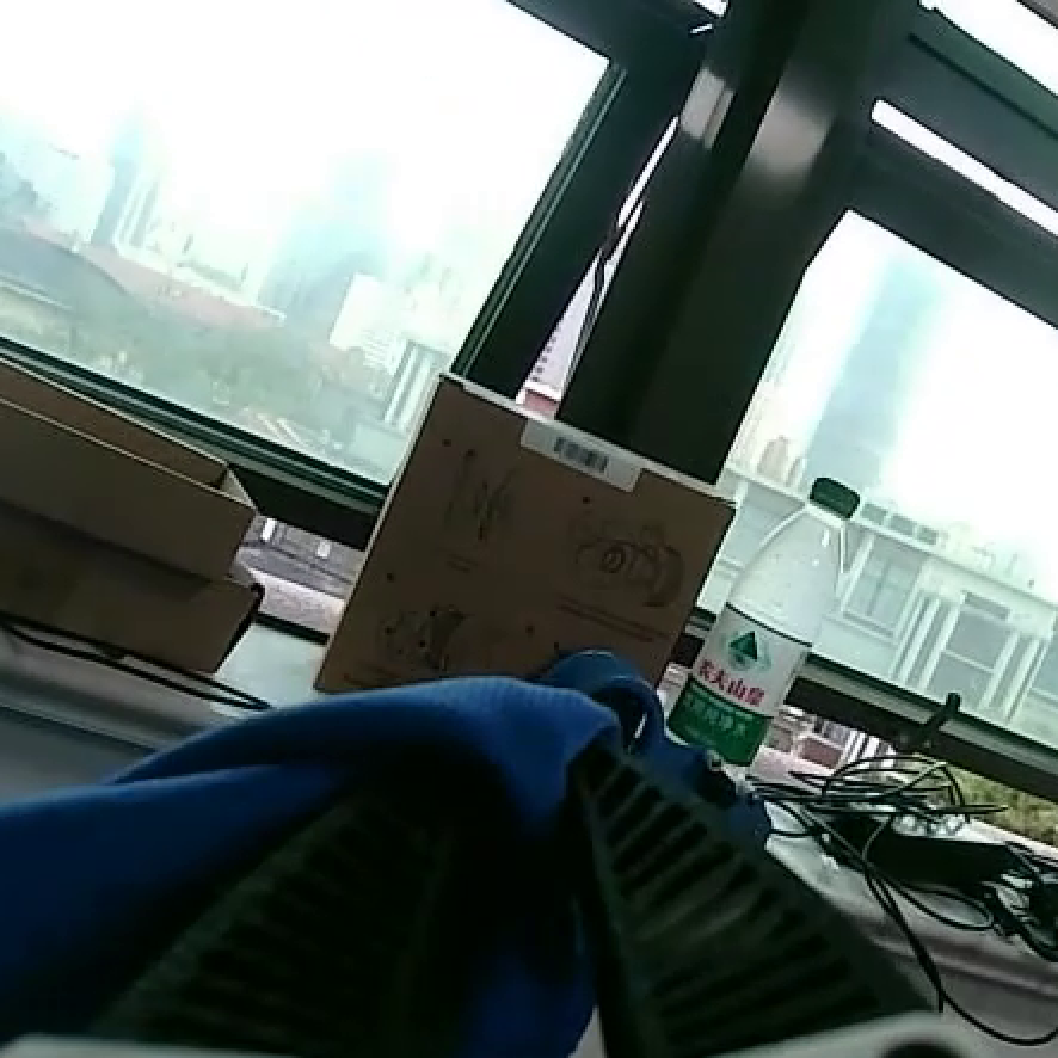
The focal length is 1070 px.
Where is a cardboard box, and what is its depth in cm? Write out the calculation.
Pixel: (524, 562)
Edges: (375, 528), (670, 654)
Apparent size = √((670 - 375)² + (654 - 528)²) = 321 px
Physical size ≈ 18.2 cm
Distance = focal length · physical size / apparent size = 1070 · 18.2 / 321 = 60.7 cm
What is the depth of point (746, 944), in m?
0.092
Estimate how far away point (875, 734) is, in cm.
96.0
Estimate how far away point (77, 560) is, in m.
0.509
